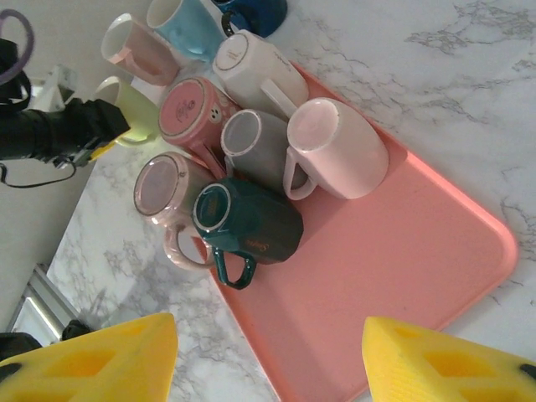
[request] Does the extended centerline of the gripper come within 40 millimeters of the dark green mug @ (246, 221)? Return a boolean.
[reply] false
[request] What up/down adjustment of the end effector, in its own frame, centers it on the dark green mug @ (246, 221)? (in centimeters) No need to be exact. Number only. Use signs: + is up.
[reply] -7
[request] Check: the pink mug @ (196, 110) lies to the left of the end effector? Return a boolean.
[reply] true
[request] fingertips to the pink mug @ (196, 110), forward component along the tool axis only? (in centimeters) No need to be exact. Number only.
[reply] 31
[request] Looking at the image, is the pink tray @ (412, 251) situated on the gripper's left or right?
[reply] right
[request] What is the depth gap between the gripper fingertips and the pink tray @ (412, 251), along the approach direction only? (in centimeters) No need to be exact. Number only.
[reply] 20
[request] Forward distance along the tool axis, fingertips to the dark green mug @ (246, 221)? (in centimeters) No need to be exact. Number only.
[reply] 21
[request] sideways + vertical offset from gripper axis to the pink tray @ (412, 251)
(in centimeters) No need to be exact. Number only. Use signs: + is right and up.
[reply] [14, -10]
